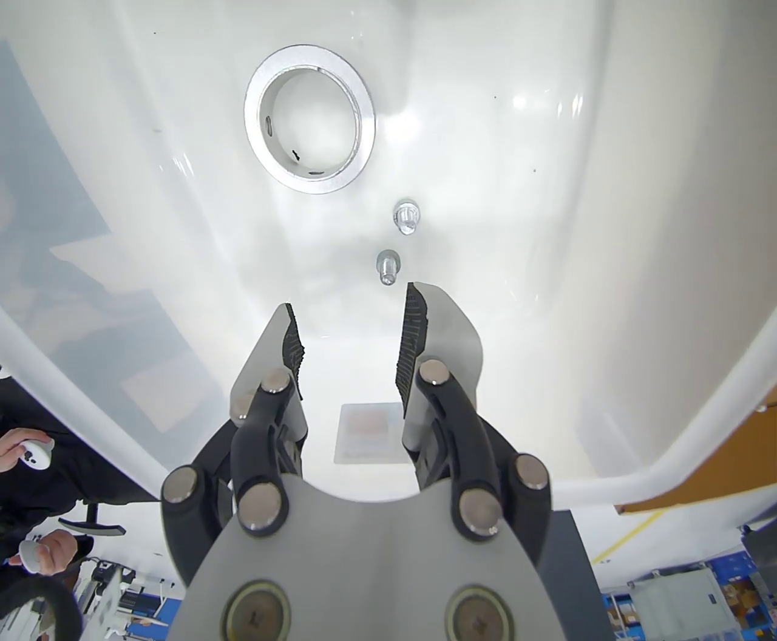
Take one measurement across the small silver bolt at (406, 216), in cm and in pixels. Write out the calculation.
Real size ≈ 1.7 cm
Edge pixels: (406, 198), (406, 235)
Apparent size = 235 − 198 = 37 px
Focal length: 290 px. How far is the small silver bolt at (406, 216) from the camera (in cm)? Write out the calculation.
Distance = focal length × real size / apparent size = 290 × 1.7 / 37 = 13.3 cm
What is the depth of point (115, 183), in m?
0.136
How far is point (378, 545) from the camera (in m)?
0.053
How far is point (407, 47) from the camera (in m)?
0.101
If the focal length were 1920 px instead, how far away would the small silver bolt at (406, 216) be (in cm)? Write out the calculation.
Distance = focal length × real size / apparent size = 1920 × 1.7 / 37 = 88.2 cm
